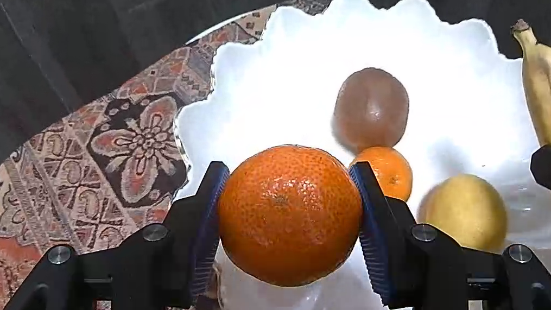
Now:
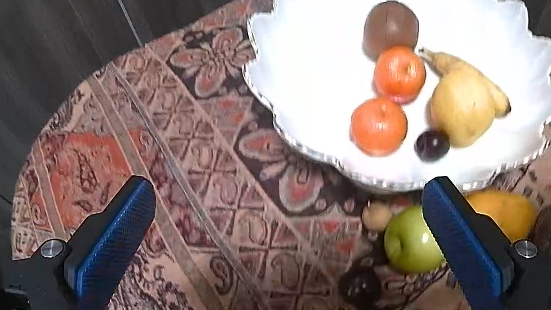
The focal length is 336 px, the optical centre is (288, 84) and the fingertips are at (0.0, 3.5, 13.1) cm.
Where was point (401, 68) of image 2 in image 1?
[386, 177]
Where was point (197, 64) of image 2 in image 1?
[123, 152]
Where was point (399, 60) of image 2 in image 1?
[383, 167]
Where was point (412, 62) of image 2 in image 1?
[399, 169]
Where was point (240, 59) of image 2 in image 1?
[174, 148]
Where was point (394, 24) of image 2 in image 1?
[376, 107]
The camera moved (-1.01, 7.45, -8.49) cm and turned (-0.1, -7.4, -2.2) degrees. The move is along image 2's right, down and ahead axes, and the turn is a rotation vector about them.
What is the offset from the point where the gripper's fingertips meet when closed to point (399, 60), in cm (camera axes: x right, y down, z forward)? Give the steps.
Match in image 1: (383, 167)
Lens distortion: small
Without the rotation = (383, 167) rotated by (0.1, 7.4, 2.2) degrees = (428, 175)
Disparity in y = 175 − 60 = 115 px
Pixels from centre = 175 − 84 = 91 px
Depth = (focal length × move down − pixels from centre × move ahead) ÷ disparity = (336 × 7.45 − 91 × (-8.49)) ÷ 115 = (2503.2 − (-772.59)) ÷ 115 = 3275.79 ÷ 115 = 28.5 cm
Right of the camera ≈ 9.8 cm
Down from the camera ≈ -2.1 cm
From the fingertips = (right, down, depth) − fingertips = (9.8, -2.1, 28.5) − (0.0, 3.5, 13.1) = (9.8, -5.6, 15.4) cm
If I closed now, would that point be between the fingertips? no
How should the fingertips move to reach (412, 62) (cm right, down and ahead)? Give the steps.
Match in image 1: (399, 169)
Lens distortion: small
Without the rotation = (399, 169) rotated by (0.1, 7.4, 2.2) degrees = (446, 178)
Disparity in y = 178 − 62 = 116 px
Pixels from centre = 178 − 84 = 94 px
Depth = (focal length × move down − pixels from centre × move ahead) ÷ disparity = (336 × 7.45 − 94 × (-8.49)) ÷ 116 = (2503.2 − (-798.06)) ÷ 116 = 3301.26 ÷ 116 = 28.5 cm
Right of the camera ≈ 11.1 cm
Down from the camera ≈ -2.0 cm
From the fingertips = (right, down, depth) − fingertips = (11.1, -2.0, 28.5) − (0.0, 3.5, 13.1) = (11.1, -5.5, 15.4) cm
If I closed now, would that point be between the fingertips? no
